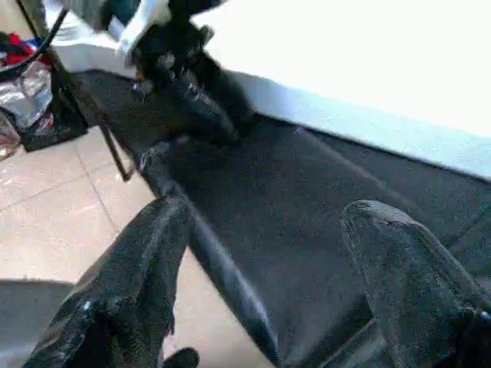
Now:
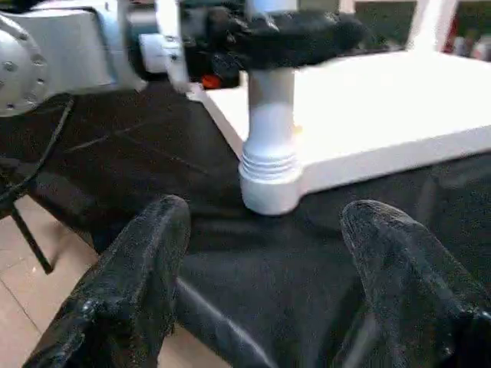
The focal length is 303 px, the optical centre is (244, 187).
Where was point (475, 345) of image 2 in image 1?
on the gripper
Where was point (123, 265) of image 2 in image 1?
on the gripper
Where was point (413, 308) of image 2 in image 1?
on the gripper
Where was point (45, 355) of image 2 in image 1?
on the gripper
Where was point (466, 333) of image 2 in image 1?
on the gripper
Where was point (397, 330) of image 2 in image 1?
on the gripper
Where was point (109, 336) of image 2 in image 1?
on the gripper
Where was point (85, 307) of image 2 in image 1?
on the gripper
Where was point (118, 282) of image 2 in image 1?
on the gripper
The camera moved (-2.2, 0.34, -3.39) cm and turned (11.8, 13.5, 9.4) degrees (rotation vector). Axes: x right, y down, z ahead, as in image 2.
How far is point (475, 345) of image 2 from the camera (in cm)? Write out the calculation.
In image 1: it moves with the camera, so can't triangulate
Depth ≈ 5.4 cm
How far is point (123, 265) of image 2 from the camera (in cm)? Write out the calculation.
In image 1: it moves with the camera, so can't triangulate
Depth ≈ 6.9 cm
